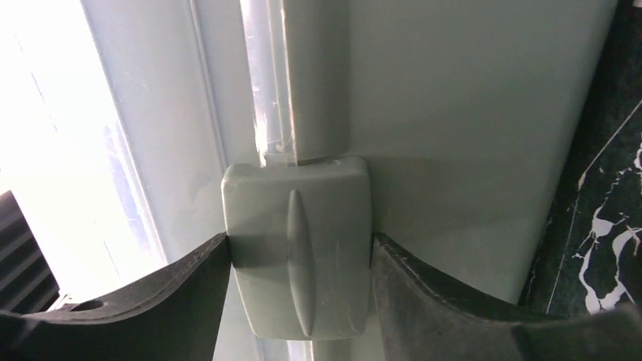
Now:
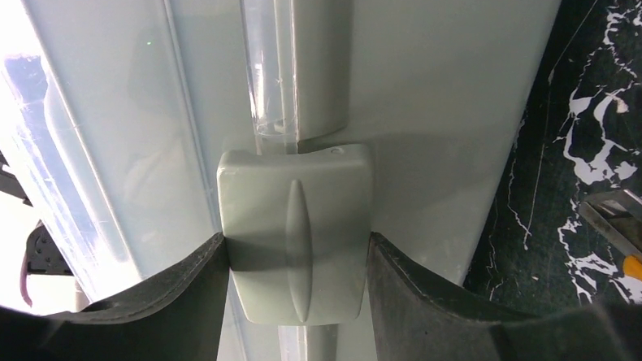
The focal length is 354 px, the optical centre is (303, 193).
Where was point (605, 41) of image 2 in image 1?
[636, 162]
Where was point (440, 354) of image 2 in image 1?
on the gripper
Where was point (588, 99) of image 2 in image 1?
[610, 225]
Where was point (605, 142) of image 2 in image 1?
[618, 284]
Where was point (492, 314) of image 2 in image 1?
on the gripper
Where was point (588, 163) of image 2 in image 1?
[599, 299]
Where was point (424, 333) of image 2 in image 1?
on the gripper
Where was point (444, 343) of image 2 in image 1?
on the gripper
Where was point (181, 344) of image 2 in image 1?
on the gripper
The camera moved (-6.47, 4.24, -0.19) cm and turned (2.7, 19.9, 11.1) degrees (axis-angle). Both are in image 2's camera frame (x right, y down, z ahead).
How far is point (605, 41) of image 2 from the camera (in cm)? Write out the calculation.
Same point in image 1: (636, 162)
Lens distortion: small
With the camera's turn undone = (636, 162) rotated by (-2.7, -19.9, -11.1) degrees = (448, 143)
Shift in x = 448 - 605 = -157 px
Pixels from centre = 448 - 303 = 145 px
Depth = (focal length * move right - pixels from centre * move ahead) / shift = (354 * (-6.47) - 145 * (-0.19)) / (-157) = (-2290.38 - (-27.55)) / (-157) = -2262.83 / (-157) = 14.4 cm
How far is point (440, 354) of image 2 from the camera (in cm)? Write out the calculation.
Same point in image 1: it moves with the camera, so can't triangulate
Depth by eye ≈ 6.5 cm
